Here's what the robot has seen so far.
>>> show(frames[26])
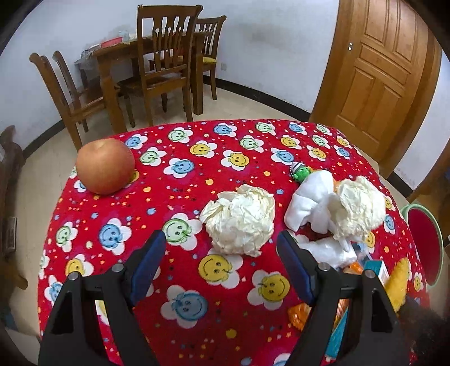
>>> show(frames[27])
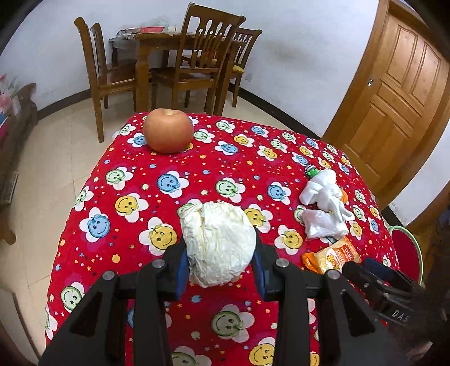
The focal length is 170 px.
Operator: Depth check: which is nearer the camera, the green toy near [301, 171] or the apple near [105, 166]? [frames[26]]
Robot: The apple, I think.
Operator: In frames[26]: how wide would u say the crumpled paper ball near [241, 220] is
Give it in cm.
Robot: roughly 5.9 centimetres
